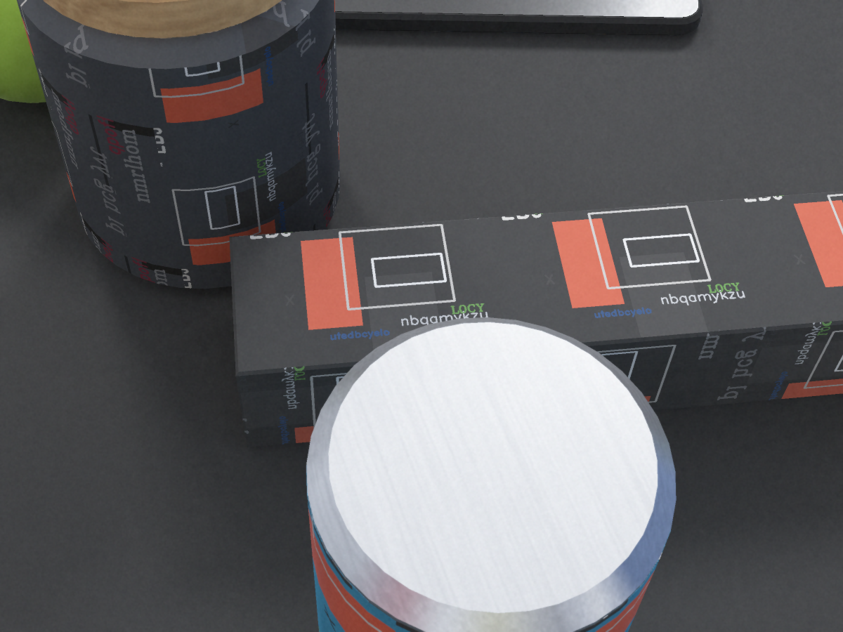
- is the surface at (700, 356) further away than 6in from cam
Answer yes or no.
- yes
- what is distance of the surface at (265, 326) to the camera
Give it in inches. Round it.
- Roughly 13in from the viewpoint.
- Not the pixel distance, the real one: how far is the surface at (627, 210) from the surface at (259, 87) in inches? Round it.
- Approximately 4in.
- what is distance of the surface at (641, 619) to the camera
Give it in inches. Round it.
- Around 13in.
- What's the depth to the surface at (147, 38) in inches? Round it.
- Maybe 12in.
